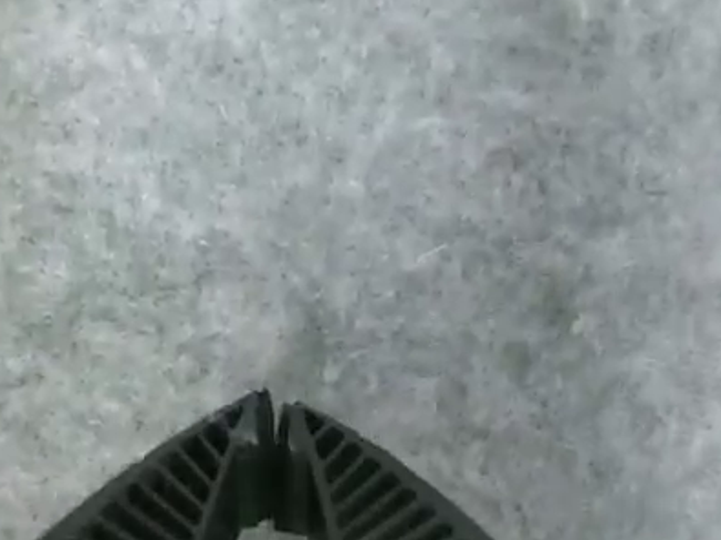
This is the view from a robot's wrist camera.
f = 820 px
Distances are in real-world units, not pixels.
If I drew a straight line from pixel (422, 219) to pixel (486, 132), how long would it be? Round it.
2 centimeters.
More than 30 centimeters between the camera and pixel (103, 453)? Answer yes or no.
No.
Given 20 centimeters, is pixel (384, 533) nearer the camera than that? Answer yes or no.
Yes.
Given pixel (31, 356) and pixel (486, 132), return the one closer to the camera.
Pixel (31, 356).
does pixel (645, 196) sit further than 7.6 centimeters away from the lens
Answer yes or no.
Yes.
